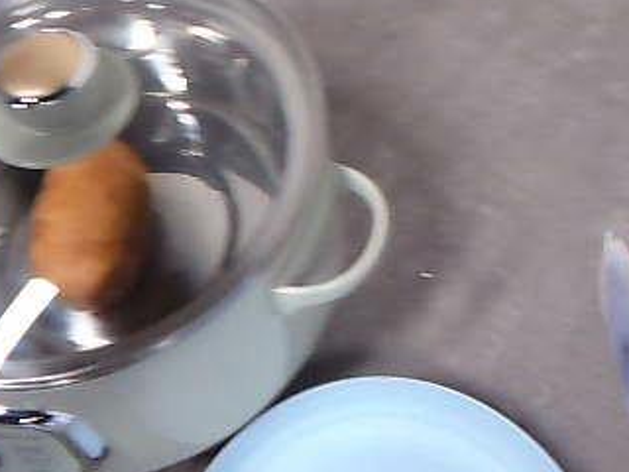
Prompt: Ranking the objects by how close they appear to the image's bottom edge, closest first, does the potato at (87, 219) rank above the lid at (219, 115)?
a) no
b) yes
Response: b)

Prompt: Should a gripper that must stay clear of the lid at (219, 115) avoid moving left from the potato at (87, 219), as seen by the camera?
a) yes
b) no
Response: b)

